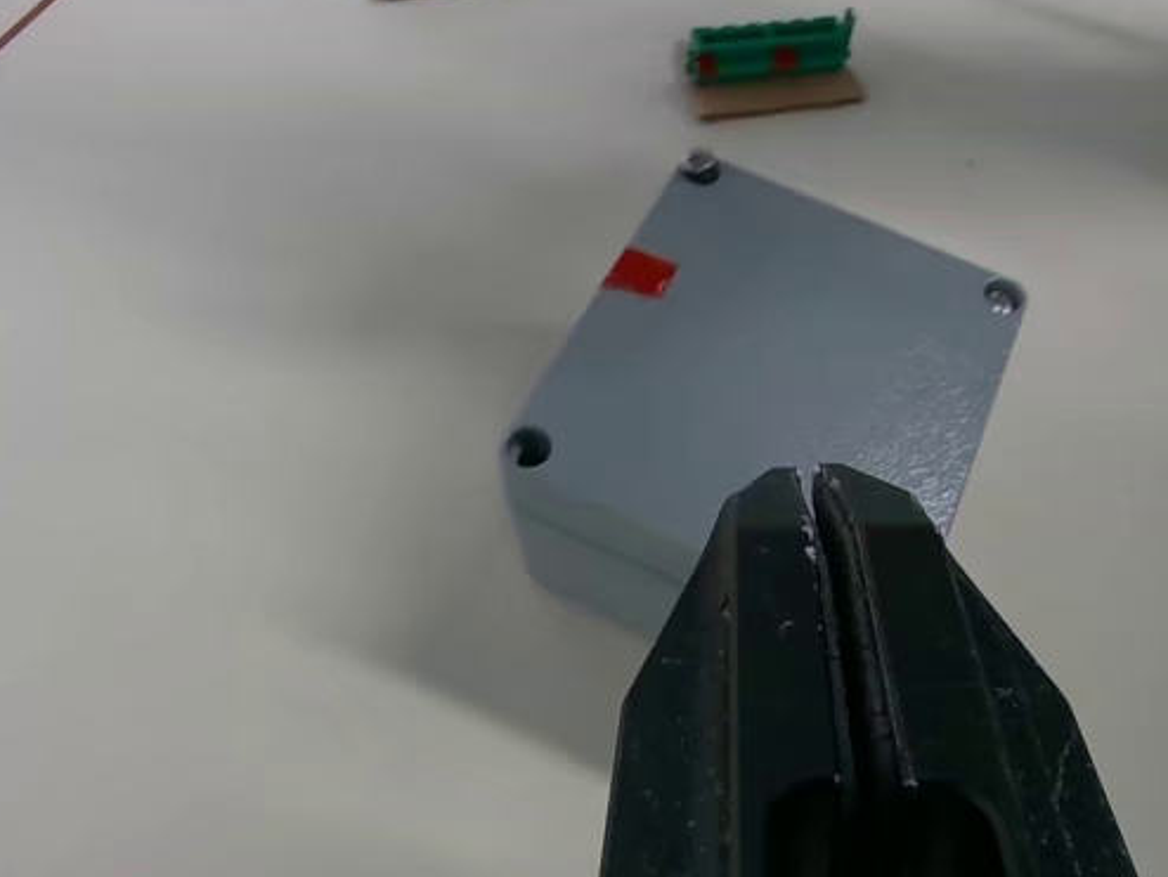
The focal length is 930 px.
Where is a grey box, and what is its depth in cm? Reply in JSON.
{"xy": [809, 339], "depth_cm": 16.0}
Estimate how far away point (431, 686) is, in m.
0.183
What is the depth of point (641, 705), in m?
0.064
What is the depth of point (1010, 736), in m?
0.062
